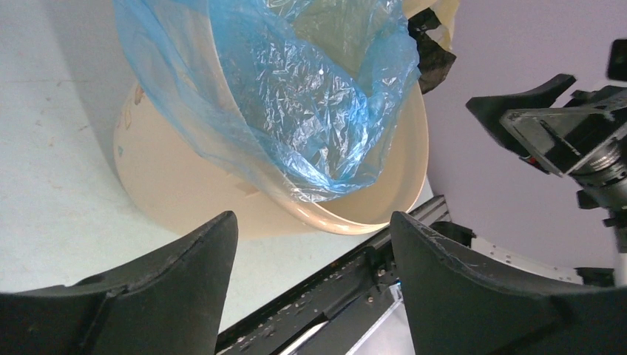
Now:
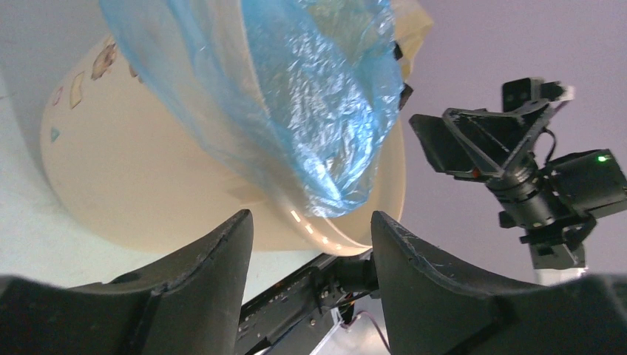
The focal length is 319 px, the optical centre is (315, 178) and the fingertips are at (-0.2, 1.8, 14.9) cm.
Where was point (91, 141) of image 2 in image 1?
[141, 154]
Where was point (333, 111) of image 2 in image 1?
[314, 106]
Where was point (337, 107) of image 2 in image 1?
[319, 101]
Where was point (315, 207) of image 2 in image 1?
[300, 194]
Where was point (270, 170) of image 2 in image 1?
[254, 166]
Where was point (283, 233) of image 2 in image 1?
[287, 217]
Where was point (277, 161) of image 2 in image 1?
[258, 159]
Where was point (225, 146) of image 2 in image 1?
[214, 151]
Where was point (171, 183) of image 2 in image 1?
[197, 183]
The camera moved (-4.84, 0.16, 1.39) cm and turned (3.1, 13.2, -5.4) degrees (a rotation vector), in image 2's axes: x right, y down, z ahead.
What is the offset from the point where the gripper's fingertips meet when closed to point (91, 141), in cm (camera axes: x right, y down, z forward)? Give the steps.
In image 1: (141, 154)
Lens distortion: small
With the camera's turn undone = (141, 154) rotated by (-3.1, -13.2, 5.4) degrees = (34, 146)
Parallax in x = 34 - 91 = -57 px
Pixels from centre = 34 - 315 = -281 px
Depth = (focal length * move right - pixels from centre * move ahead) / parallax = (319 * (-4.84) - (-281) * 1.39) / (-57) = (-1543.96 - (-390.59)) / (-57) = -1153.37 / (-57) = 20.2 cm
Right of the camera: about -14.4 cm
Down from the camera: about -2.4 cm
From the fingertips = (right, down, depth) - fingertips = (-14.4, -2.4, 20.2) - (-0.2, 1.8, 14.9) = (-14.2, -4.2, 5.3) cm
Would the fingertips close on that exact spot? no
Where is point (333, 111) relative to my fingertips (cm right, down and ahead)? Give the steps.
In image 1: (314, 106)
Lens distortion: small
With the camera's turn undone = (314, 106) rotated by (-3.1, -13.2, 5.4) degrees = (246, 119)
Parallax in x = 246 - 333 = -87 px
Pixels from centre = 246 - 315 = -69 px
Depth = (focal length * move right - pixels from centre * move ahead) / parallax = (319 * (-4.84) - (-69) * 1.39) / (-87) = (-1543.96 - (-95.91)) / (-87) = -1448.05 / (-87) = 16.6 cm
Right of the camera = (x - centre x) * depth / focal length = (333 - 315) * 16.6 / 319 = 0.9 cm
Down from the camera = (y - centre y) * depth / focal length = (111 - 178) * 16.6 / 319 = -3.5 cm
From the fingertips = (right, down, depth) - fingertips = (0.9, -3.5, 16.6) - (-0.2, 1.8, 14.9) = (1.1, -5.3, 1.7) cm
Would the fingertips close on that exact spot? no
